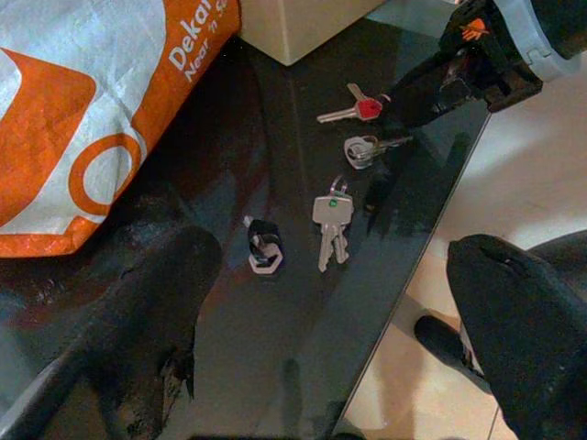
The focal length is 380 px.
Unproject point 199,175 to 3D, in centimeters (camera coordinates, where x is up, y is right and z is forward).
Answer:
(3.5, -7.8, 30.2)

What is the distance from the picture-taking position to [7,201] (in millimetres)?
219

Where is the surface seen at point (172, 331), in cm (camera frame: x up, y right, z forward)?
(-2.2, -2.5, 7.4)

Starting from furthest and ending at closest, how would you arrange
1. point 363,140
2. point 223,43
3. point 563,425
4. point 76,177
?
point 223,43 > point 363,140 > point 76,177 > point 563,425

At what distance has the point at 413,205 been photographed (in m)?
0.270

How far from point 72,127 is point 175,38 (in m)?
0.100

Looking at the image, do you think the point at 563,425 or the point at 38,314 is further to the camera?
the point at 38,314

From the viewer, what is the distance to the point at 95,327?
6.0 cm

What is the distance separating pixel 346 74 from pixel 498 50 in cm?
16.4

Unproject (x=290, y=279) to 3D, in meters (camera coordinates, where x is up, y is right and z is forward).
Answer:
(-0.040, -0.004, 0.252)

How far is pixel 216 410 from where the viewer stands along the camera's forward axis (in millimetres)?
220

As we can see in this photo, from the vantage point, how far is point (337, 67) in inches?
13.55

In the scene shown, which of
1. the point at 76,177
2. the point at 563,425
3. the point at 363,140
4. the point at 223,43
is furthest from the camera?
the point at 223,43

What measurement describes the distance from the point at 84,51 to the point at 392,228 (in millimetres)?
223

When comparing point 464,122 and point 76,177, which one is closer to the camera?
point 76,177

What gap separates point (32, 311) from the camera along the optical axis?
0.847ft

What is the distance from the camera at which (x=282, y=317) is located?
241 mm

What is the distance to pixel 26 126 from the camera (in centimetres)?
20.8

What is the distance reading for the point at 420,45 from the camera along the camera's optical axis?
0.350 m

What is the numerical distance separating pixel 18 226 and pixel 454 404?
0.842m

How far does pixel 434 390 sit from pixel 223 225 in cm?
73.4

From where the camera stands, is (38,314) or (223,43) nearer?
(38,314)

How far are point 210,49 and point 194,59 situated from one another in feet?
0.078
